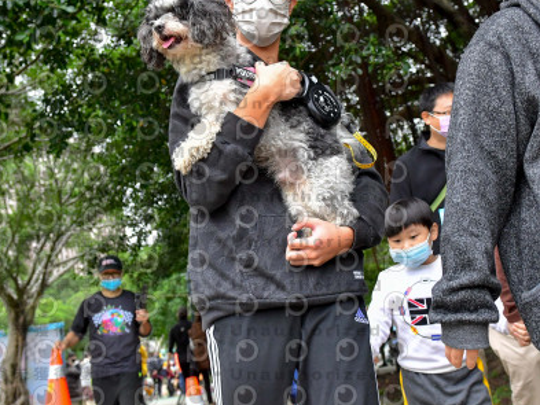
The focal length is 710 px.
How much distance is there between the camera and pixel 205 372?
13708 millimetres

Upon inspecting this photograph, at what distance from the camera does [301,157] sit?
2.62 meters

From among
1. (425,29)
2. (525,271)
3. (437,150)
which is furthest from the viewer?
(425,29)

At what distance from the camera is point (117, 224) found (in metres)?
18.4

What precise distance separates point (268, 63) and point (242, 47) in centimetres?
16

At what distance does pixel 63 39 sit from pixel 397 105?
17.2 feet

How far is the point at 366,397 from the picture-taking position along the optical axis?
2355 mm

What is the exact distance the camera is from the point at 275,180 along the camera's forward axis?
2593mm

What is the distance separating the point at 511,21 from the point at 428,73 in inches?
383

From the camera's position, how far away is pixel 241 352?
7.78ft

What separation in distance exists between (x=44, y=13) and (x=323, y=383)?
4722 mm

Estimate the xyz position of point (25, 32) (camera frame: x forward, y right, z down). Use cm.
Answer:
(618, -216, -150)

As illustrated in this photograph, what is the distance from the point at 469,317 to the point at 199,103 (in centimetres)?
126

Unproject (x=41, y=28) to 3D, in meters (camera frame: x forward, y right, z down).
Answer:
(6.28, -2.04, -1.56)

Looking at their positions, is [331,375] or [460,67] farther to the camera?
[331,375]

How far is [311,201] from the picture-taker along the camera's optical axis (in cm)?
255

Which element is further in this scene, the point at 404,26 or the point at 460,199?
the point at 404,26

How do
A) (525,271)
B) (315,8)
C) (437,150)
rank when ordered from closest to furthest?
(525,271)
(437,150)
(315,8)

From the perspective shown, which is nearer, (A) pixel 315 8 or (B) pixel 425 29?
(A) pixel 315 8

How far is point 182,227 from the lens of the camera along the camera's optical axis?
15141mm

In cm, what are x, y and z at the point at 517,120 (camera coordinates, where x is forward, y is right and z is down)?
(183, 64, -21)

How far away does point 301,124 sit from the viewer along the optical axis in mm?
2741

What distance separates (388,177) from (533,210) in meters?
7.94
